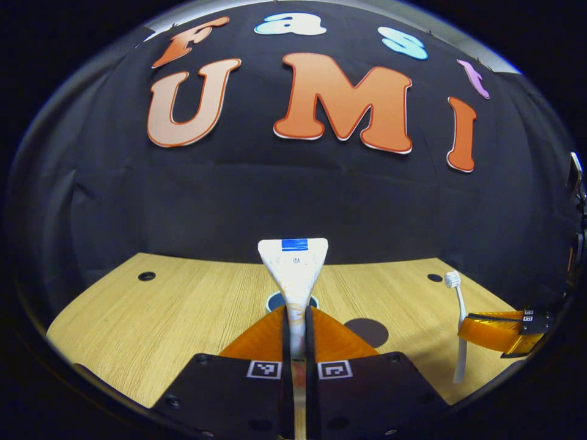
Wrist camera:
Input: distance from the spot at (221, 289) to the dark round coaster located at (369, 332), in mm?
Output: 374 millimeters
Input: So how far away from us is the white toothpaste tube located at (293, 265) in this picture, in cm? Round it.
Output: 15 centimeters
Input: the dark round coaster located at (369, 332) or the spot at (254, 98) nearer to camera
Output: the dark round coaster located at (369, 332)
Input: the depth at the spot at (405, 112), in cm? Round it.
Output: 41 centimeters
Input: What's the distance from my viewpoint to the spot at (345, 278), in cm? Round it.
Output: 54 centimeters
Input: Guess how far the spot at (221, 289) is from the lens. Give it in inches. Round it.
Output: 18 inches
